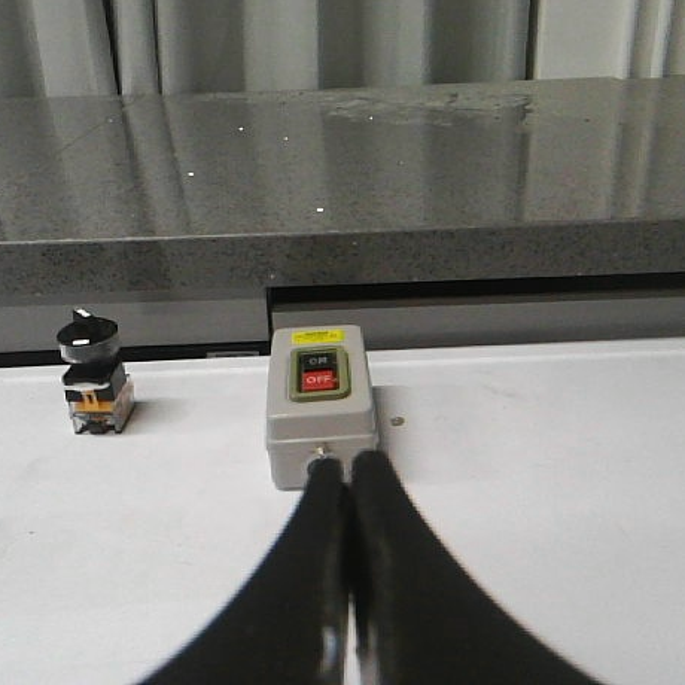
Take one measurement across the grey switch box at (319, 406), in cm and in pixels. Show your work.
Real size ≈ 5.7 cm
Edges: (265, 410), (374, 402)
Size in pixels = √((374 − 265)² + (410 − 402)²) = 109 px
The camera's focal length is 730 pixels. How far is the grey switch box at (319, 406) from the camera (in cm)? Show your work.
Depth = focal length × real size ÷ size in pixels = 730 × 5.7 ÷ 109 = 38.2 cm
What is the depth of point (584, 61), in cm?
106.3
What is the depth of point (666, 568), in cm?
34.2
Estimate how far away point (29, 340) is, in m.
0.53
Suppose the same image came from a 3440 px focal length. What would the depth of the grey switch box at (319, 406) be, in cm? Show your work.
Depth = focal length × real size ÷ size in pixels = 3440 × 5.7 ÷ 109 = 179.9 cm
